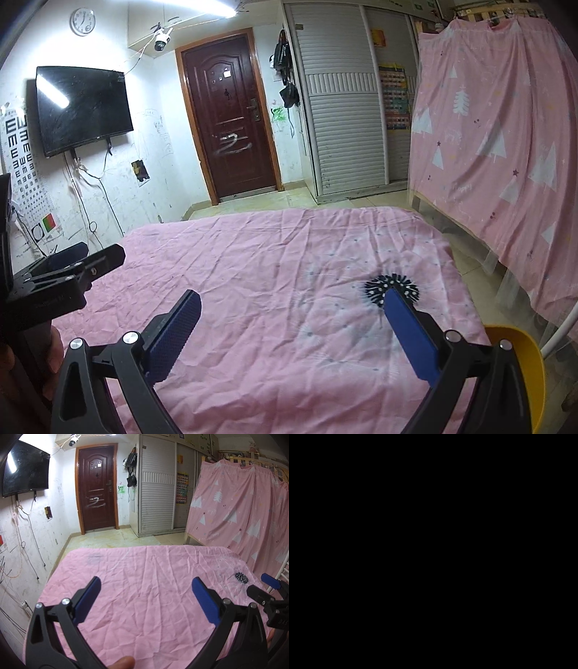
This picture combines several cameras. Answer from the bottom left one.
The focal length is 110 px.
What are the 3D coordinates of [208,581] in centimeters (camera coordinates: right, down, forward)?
(14.3, 7.6, 22.1)

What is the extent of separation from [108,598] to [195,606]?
0.16 m

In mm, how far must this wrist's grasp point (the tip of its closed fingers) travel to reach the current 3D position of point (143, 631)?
89

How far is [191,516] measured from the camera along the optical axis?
1618mm

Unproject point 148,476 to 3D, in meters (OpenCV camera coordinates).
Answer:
(0.037, -1.231, 1.629)

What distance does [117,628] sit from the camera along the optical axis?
0.436 ft

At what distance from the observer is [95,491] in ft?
6.49

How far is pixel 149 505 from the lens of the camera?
6.286ft

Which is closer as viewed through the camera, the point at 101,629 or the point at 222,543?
the point at 101,629

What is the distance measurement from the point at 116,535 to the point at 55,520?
4.217 ft

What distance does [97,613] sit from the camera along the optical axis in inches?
5.98

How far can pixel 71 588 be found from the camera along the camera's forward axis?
7.42 inches

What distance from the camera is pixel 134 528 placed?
2.24m

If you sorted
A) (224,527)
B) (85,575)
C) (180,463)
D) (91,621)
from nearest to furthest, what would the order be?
(91,621) → (85,575) → (224,527) → (180,463)

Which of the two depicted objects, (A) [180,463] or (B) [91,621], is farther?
(A) [180,463]

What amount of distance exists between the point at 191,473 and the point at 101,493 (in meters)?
2.03

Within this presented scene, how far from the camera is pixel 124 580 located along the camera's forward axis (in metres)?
0.23

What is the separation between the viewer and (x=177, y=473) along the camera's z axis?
5.888ft

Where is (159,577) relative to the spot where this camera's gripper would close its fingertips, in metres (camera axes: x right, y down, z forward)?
(0.030, 0.029, 0.108)

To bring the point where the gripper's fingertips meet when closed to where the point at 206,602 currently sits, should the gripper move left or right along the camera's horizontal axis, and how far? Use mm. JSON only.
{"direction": "right", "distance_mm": 51}

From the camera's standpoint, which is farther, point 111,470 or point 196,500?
point 111,470

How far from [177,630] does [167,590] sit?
0.09m

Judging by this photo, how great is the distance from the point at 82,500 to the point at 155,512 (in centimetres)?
158.4

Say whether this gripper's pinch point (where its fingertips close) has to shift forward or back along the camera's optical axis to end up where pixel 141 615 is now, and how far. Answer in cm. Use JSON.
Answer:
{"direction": "forward", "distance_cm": 2.7}

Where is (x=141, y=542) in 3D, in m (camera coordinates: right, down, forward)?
(-0.087, -0.105, 2.001)

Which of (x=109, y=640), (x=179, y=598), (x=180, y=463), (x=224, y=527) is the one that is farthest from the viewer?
(x=180, y=463)

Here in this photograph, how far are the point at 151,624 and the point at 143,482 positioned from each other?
6.418 ft
